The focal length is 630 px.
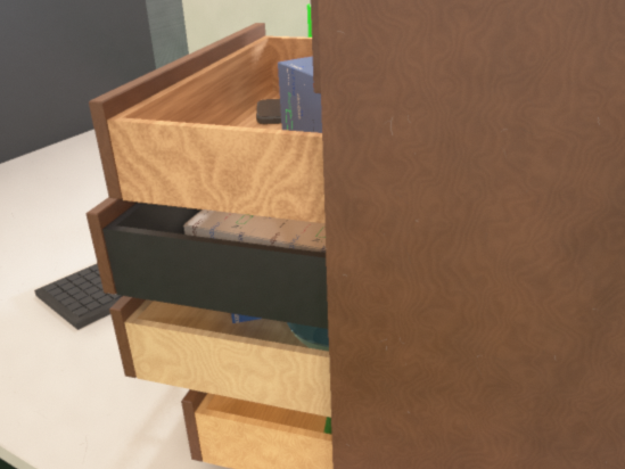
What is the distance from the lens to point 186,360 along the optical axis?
596 mm

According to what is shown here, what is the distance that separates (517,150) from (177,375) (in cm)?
38.8

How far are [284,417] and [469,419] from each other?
26.9cm

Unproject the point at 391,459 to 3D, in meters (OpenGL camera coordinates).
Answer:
(0.068, -0.194, -0.542)

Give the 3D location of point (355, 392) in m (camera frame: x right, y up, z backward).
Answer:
(0.036, -0.130, -0.519)

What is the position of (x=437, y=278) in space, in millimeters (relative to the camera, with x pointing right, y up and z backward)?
(89, -31, -444)

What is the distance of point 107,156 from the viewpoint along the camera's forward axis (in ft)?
1.672

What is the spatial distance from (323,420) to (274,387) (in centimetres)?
14.8

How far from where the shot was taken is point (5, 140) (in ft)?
4.838

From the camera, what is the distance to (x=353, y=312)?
0.481 metres

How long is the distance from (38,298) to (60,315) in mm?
75

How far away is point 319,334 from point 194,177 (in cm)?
25.0

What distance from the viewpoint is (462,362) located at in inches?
18.55

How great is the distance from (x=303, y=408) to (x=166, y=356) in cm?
13.9

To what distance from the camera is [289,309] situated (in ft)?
1.731

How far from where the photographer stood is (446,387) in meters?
0.487

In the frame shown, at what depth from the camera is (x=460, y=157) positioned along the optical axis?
0.398 meters

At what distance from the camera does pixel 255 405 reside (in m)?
0.724
